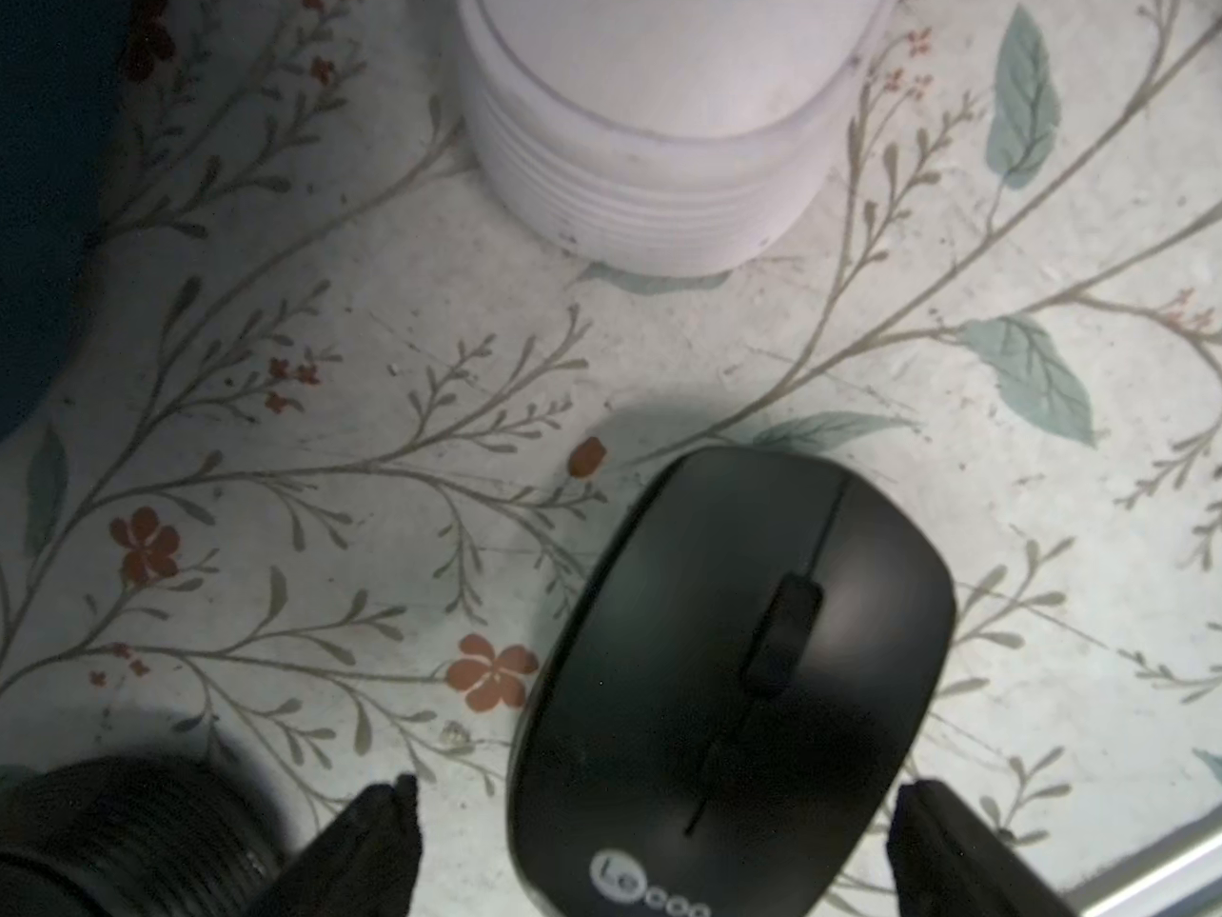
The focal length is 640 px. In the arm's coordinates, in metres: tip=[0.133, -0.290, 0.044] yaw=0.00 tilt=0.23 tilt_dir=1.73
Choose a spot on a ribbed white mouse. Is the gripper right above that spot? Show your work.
Ribbed white mouse: pixel (674, 29)
Where the gripper would land: (645, 803)
Offset right in the picture ≈ 0.004 m
Offset up in the picture ≈ 0.098 m
Picture right, in the arm's axes = (cos(yaw), sin(yaw)) = (cos(0.00), sin(0.00)) = (1.000, 0.000)
Picture up, in the arm's axes = (-sin(yaw), cos(yaw)) = (0.000, 1.000)
Move = offset right × picture right + offset up × picture up = 0.004 × (1.000, 0.000) + 0.098 × (0.000, 1.000) = (0.004, 0.098) m
New position = tip + move = (0.133, -0.290) + (0.004, 0.098) = (0.137, -0.192) m
Length of the move = √(0.004² + 0.098²) = 0.098 m
Lined up (within 0.02 m)? 0.098 ≥ 0.02, so no
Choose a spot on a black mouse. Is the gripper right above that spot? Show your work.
Black mouse: pixel (733, 711)
Where the gripper would land: (645, 803)
Offset right in the picture ≈ 0.013 m
Offset up in the picture ≈ 0.015 m
Picture right, in the arm's axes = (cos(yaw), sin(yaw)) = (cos(0.00), sin(0.00)) = (1.000, 0.000)
Picture up, in the arm's axes = (-sin(yaw), cos(yaw)) = (0.000, 1.000)
Move = offset right × picture right + offset up × picture up = 0.013 × (1.000, 0.000) + 0.015 × (0.000, 1.000) = (0.013, 0.015) m
New position = tip + move = (0.133, -0.290) + (0.013, 0.015) = (0.146, -0.275) m
Length of the move = √(0.013² + 0.015²) = 0.01985 m
Lined up (within 0.02 m)? 0.01985 < 0.02, so yes
